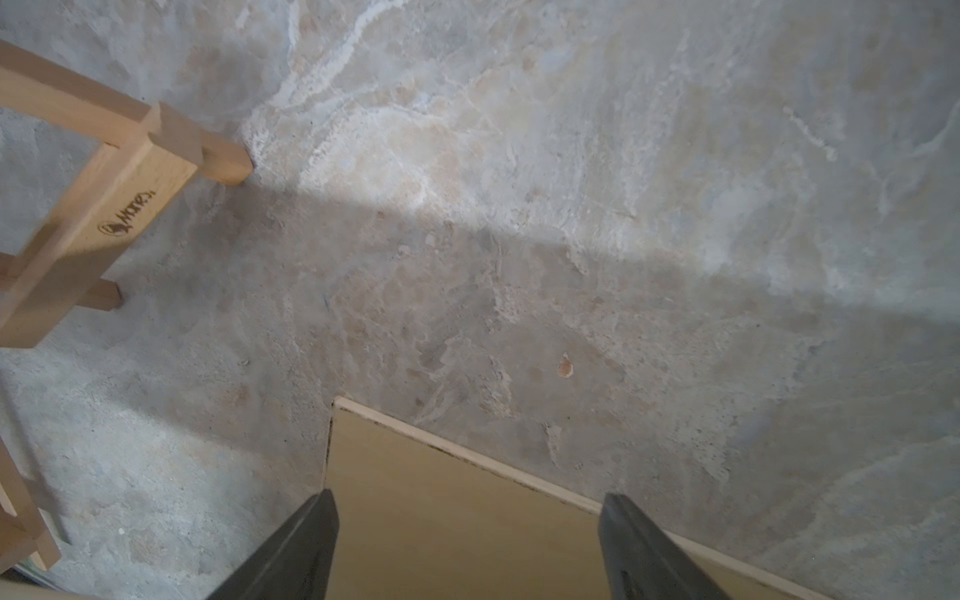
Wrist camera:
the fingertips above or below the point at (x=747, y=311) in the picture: below
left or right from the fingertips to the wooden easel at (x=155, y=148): left
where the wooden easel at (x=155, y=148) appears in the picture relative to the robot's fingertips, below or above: above
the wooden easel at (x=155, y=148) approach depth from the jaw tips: 9.2 cm
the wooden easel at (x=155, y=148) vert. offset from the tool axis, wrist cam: 8.3 cm up
